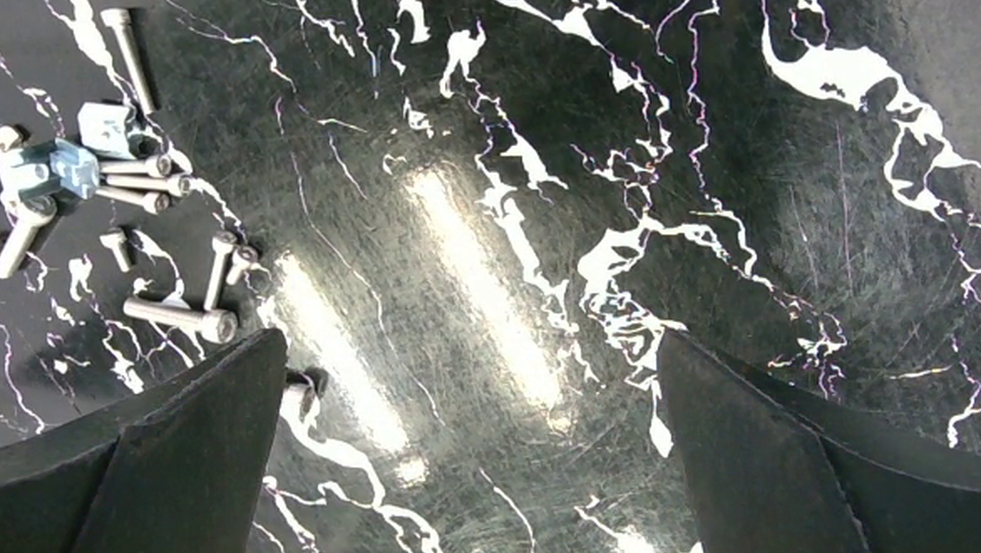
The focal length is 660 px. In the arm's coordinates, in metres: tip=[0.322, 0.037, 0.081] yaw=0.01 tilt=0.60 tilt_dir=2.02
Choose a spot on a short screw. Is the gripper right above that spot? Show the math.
Short screw: at (37, 211)
Where the gripper would land: (533, 249)
Error right in the image ~ -0.193 m
Error up in the image ~ 0.004 m
Image right, in the arm's axes = (cos(yaw), sin(yaw)) = (cos(0.01), sin(0.01)) = (1.000, 0.010)
Image up, in the arm's axes = (-sin(yaw), cos(yaw)) = (-0.010, 1.000)
Move = error right * image right + error up * image up = -0.193 * (1.000, 0.010) + 0.004 * (-0.010, 1.000) = (-0.193, 0.002) m
New position = tip + move = (0.322, 0.037) + (-0.193, 0.002) = (0.129, 0.039) m
Length of the move = sqrt((-0.193)**2 + 0.002**2) = 0.193 m
Lined up (within 0.02 m)? 0.193 >= 0.02, so no
